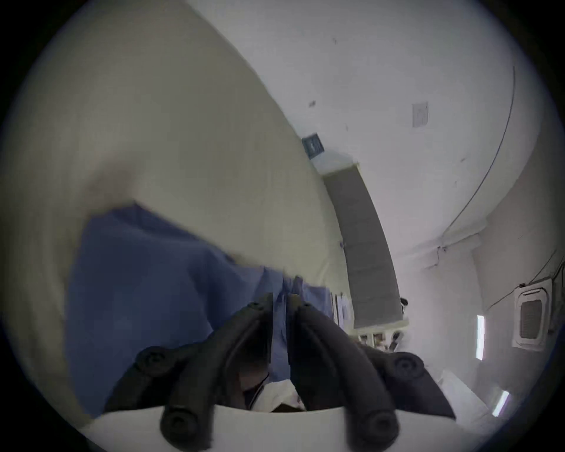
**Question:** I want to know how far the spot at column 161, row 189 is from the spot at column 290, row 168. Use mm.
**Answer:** 432mm

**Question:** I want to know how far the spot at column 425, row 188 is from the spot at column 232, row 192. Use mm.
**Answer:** 2232mm

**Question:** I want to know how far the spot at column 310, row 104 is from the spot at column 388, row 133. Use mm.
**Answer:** 648mm

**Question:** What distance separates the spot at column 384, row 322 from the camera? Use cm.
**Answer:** 67.5cm

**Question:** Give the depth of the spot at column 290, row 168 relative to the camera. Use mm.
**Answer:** 501mm

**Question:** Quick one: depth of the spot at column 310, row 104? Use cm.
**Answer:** 81.1cm

